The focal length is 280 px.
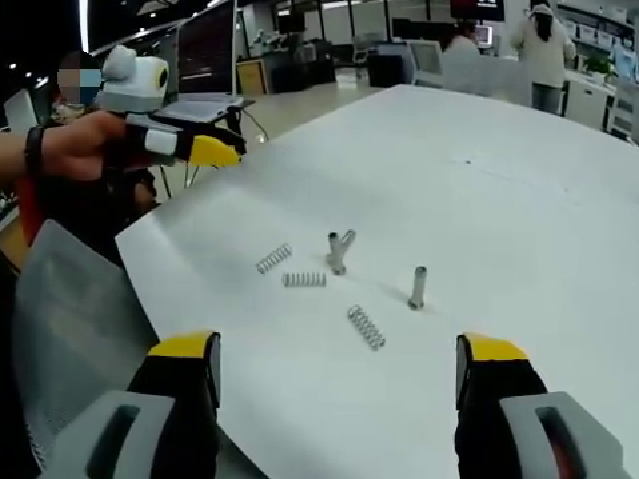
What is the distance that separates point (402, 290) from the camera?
12.24 inches

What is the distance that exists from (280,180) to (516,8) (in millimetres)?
5858

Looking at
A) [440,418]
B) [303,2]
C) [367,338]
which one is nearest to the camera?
[440,418]

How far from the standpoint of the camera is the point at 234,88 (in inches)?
20.16

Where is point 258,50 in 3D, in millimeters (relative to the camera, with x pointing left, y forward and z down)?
(1257, 4543, -3672)

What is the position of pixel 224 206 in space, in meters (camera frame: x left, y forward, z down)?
(0.179, 0.509, -0.060)

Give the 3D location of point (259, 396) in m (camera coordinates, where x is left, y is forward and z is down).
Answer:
(0.059, 0.241, 0.154)

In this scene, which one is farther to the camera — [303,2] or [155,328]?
[303,2]

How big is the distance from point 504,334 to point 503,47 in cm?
372.9

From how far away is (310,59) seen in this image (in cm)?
452.4

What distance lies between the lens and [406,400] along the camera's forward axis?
0.216m

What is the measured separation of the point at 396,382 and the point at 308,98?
4.505 meters

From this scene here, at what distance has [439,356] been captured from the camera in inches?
9.49

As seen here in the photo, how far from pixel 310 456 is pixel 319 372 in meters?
0.086

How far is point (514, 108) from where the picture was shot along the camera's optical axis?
74.1 centimetres

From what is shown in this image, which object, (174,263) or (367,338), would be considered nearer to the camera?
(367,338)

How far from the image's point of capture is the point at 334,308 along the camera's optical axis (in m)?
0.308

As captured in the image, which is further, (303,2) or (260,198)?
(303,2)

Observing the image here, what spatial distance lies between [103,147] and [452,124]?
2.504ft

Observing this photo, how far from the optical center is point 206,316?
1.057 ft

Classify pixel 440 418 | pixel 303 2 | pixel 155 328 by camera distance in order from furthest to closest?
pixel 303 2, pixel 155 328, pixel 440 418

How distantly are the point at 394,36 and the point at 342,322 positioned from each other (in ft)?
18.090

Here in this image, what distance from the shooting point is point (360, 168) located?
21.01 inches
